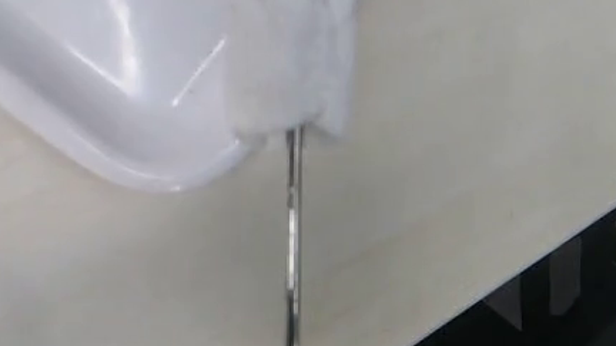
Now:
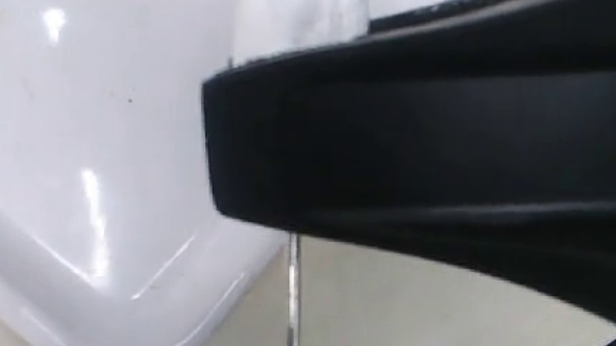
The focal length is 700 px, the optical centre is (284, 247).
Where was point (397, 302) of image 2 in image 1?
[466, 105]
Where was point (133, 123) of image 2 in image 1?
out of view
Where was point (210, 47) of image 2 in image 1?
out of view
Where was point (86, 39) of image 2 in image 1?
out of view
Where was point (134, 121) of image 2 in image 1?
out of view
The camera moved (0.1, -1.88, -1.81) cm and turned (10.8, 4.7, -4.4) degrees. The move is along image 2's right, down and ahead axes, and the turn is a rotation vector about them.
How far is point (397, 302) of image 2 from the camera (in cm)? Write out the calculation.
Match in image 1: (466, 105)
Lens distortion: small
Corrected for the turn = (466, 105) rotated by (-10.8, -4.7, 4.4) degrees = (408, 252)
Parallax in y = 252 - 302 = -50 px
Pixels from centre = 252 - 247 = 5 px
Depth = (focal length × move down - pixels from centre × move ahead) / parallax = (700 × (-1.88) - 5 × (-1.81)) / (-50) = (-1316 - (-9.05)) / (-50) = -1306.95 / (-50) = 26.1 cm
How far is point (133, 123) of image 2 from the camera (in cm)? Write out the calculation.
Match in image 1: out of view, so can't triangulate
Estimated depth ≈ 18.5 cm
